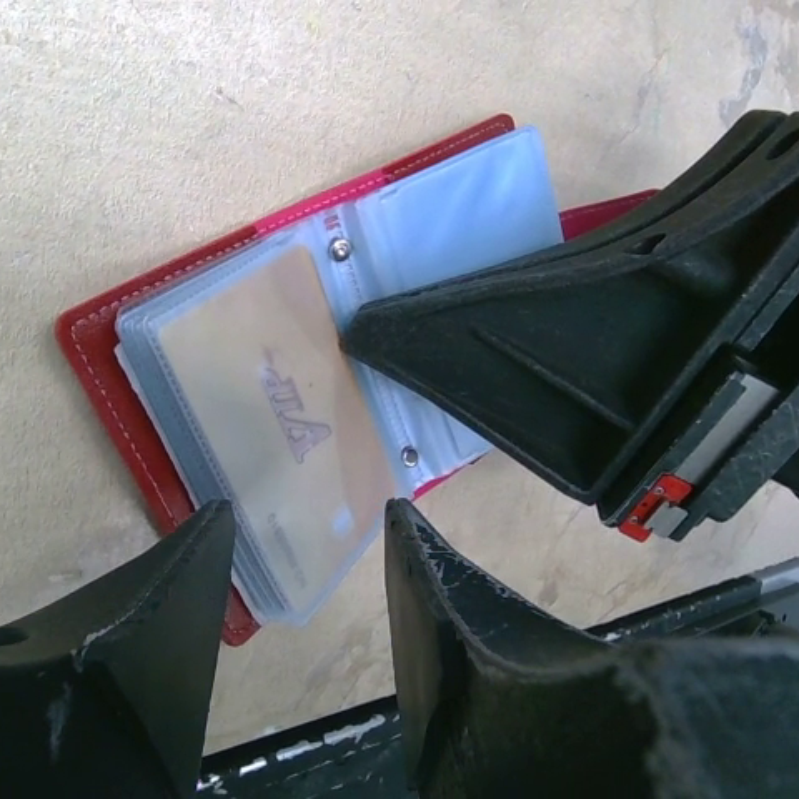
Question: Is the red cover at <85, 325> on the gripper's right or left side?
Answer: Left

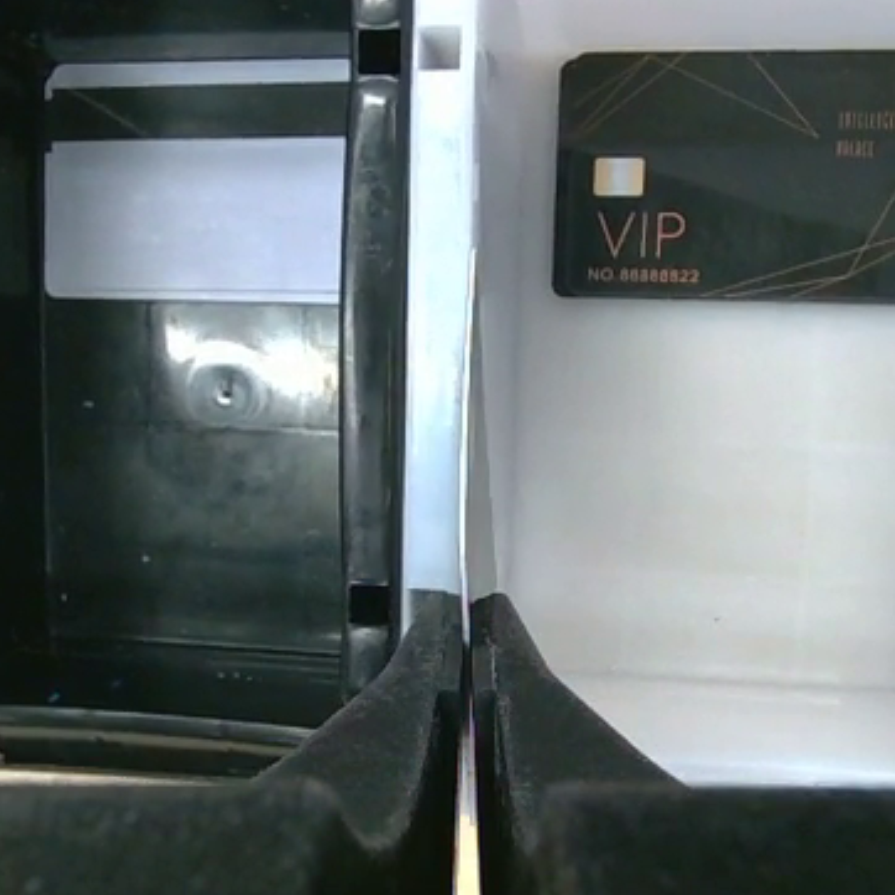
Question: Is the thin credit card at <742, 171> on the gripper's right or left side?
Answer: Right

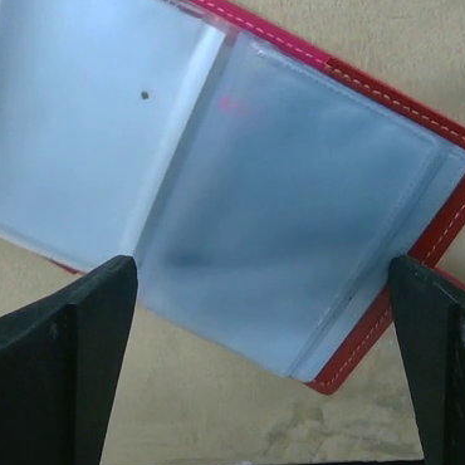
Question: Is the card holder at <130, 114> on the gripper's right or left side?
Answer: Left

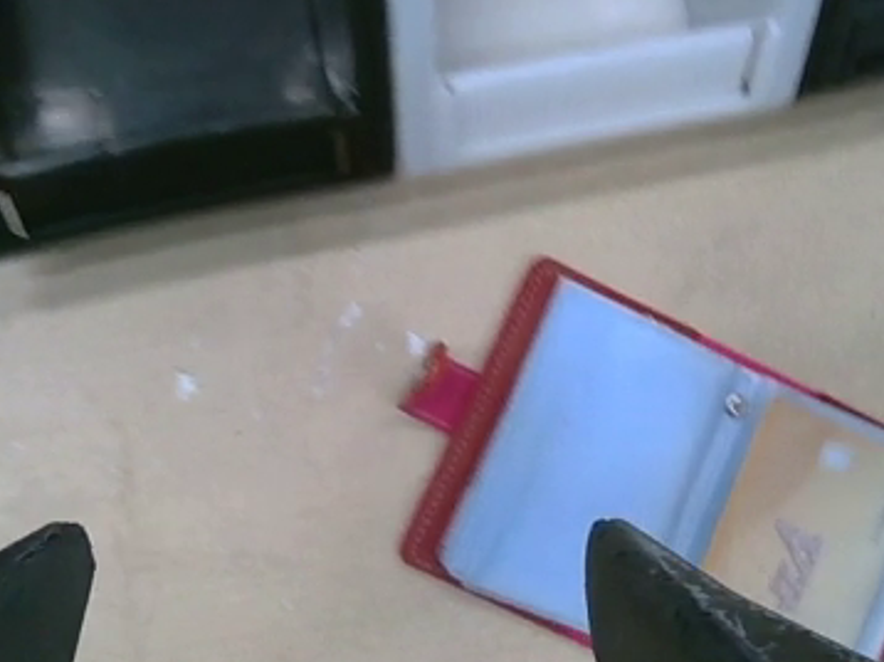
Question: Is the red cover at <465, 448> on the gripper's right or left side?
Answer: Right

